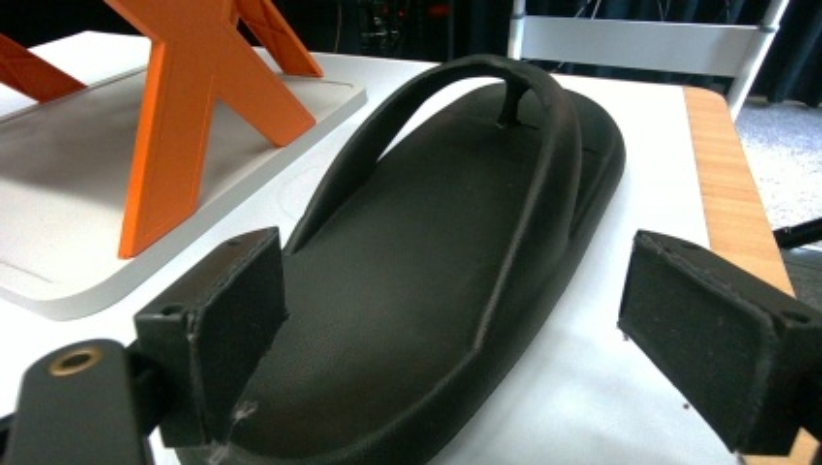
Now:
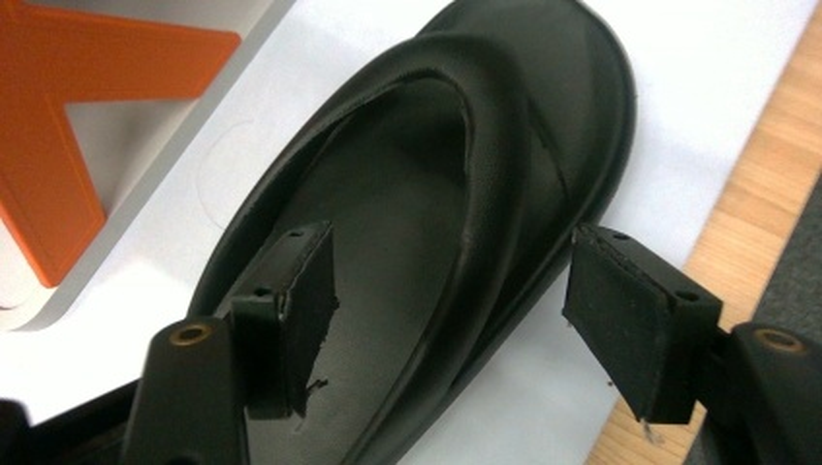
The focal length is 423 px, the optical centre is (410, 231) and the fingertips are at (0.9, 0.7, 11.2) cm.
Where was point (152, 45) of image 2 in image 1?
[268, 83]
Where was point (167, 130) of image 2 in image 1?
[257, 163]
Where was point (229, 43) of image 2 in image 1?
[310, 118]
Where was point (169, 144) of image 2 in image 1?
[258, 170]
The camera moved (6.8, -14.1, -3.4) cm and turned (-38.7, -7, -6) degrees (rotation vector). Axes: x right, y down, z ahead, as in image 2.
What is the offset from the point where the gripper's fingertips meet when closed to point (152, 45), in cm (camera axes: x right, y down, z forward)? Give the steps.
Same point in image 1: (268, 83)
Lens distortion: small
Corrected for the turn = (268, 83) rotated by (38.7, 7, 6) degrees = (290, -450)
Shift in y = -450 - 45 = -495 px
Pixels from centre = -450 - 231 = -681 px
Depth = (focal length × move down - pixels from centre × move ahead) / shift = (423 × (-14.1) - (-681) × (-3.4)) / (-495) = (-5964.3 - 2315.4) / (-495) = -8279.7 / (-495) = 16.7 cm
Right of the camera ≈ -10.3 cm
Down from the camera ≈ -7.5 cm
From the fingertips = (right, down, depth) - fingertips = (-10.3, -7.5, 16.7) - (0.9, 0.7, 11.2) = (-11.2, -8.2, 5.5) cm
Between the fingers? no
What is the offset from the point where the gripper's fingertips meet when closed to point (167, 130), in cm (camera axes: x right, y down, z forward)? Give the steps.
Same point in image 1: (257, 163)
Lens distortion: small
Corrected for the turn = (257, 163) rotated by (38.7, 7, 6) degrees = (288, -246)
Shift in y = -246 - 130 = -376 px
Pixels from centre = -246 - 231 = -477 px
Depth = (focal length × move down - pixels from centre × move ahead) / shift = (423 × (-14.1) - (-477) × (-3.4)) / (-376) = (-5964.3 - 1621.8) / (-376) = -7586.1 / (-376) = 20.2 cm
Right of the camera = (x - centre x) × depth / focal length = (167 - 410) × 20.2 / 423 = -11.6 cm
Down from the camera = (y - centre y) × depth / focal length = (130 - 231) × 20.2 / 423 = -4.8 cm
From the fingertips = (right, down, depth) - fingertips = (-11.6, -4.8, 20.2) - (0.9, 0.7, 11.2) = (-12.5, -5.5, 9.0) cm
Between the fingers? no
